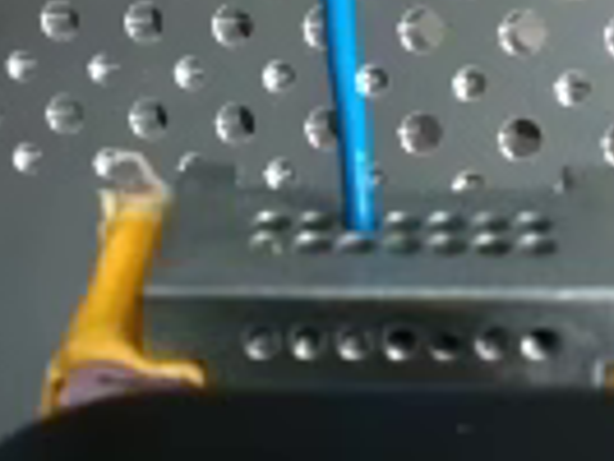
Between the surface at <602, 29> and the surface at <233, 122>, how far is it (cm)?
7.9 cm
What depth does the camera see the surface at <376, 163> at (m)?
0.274 m
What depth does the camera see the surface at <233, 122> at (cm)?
28.6 cm
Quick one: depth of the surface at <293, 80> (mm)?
279 mm
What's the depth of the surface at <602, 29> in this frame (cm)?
25.1 cm
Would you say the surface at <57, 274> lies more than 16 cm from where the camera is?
Yes
